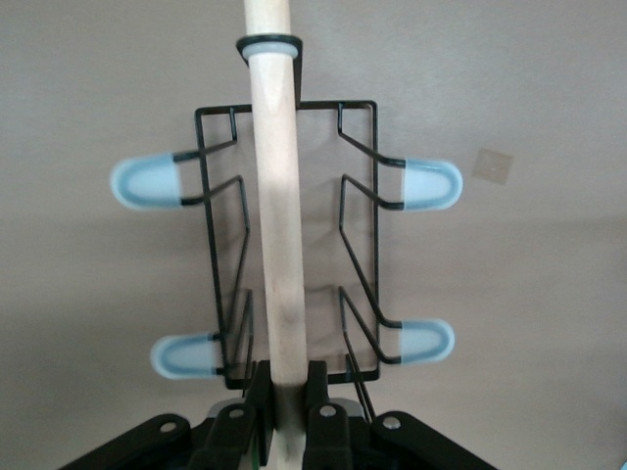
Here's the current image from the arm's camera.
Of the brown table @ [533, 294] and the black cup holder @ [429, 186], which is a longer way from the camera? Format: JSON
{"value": "brown table"}

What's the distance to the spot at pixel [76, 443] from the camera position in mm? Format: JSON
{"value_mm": 335}

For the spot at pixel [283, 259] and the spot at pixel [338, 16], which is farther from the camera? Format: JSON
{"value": "spot at pixel [338, 16]"}

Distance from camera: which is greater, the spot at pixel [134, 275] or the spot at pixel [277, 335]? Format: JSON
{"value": "spot at pixel [134, 275]"}

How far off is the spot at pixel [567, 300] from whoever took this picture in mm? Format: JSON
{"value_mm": 329}

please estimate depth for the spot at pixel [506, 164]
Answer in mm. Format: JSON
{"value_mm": 300}

